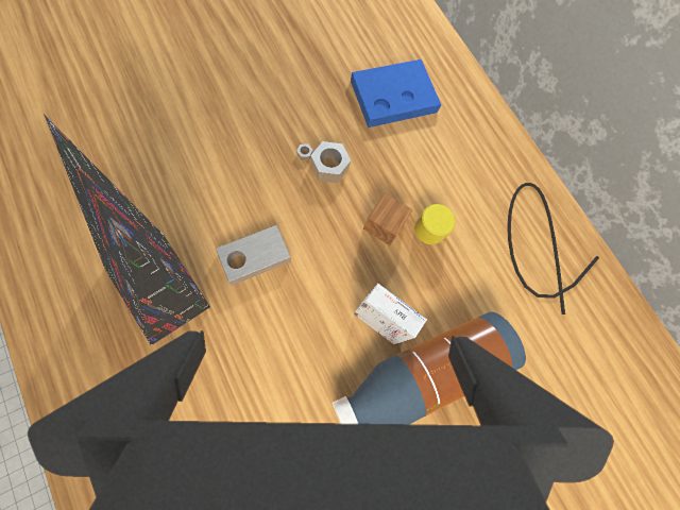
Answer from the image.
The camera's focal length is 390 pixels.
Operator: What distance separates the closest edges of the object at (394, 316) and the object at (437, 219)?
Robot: 92 mm
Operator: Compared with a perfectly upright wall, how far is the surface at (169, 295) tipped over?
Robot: 0°
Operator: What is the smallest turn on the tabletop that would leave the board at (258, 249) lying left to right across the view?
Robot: 25°
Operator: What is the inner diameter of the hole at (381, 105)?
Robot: 19 mm
